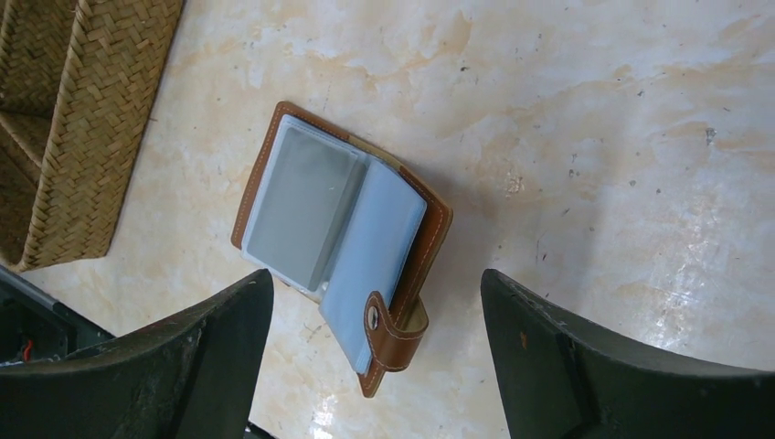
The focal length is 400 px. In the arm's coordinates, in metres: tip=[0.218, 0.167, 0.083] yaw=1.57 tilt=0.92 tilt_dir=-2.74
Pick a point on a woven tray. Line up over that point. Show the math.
Woven tray: at (84, 48)
Going straight down, the gripper lands at: (403, 267)
Offset right in the picture ≈ -0.213 m
Offset up in the picture ≈ 0.124 m
Picture right, in the arm's axes = (cos(yaw), sin(yaw)) = (cos(1.57), sin(1.57)) = (0.001, 1.000)
Picture up, in the arm's axes = (-sin(yaw), cos(yaw)) = (-1.000, 0.001)
Move = offset right × picture right + offset up × picture up = -0.213 × (0.001, 1.000) + 0.124 × (-1.000, 0.001) = (-0.124, -0.213) m
Goal = tip + move = (0.218, 0.167) + (-0.124, -0.213) = (0.094, -0.046) m
Length of the move = √((-0.124)² + (-0.213)²) = 0.246 m
Lined up already (within 0.02 m)? 0.246 ≥ 0.02, so no
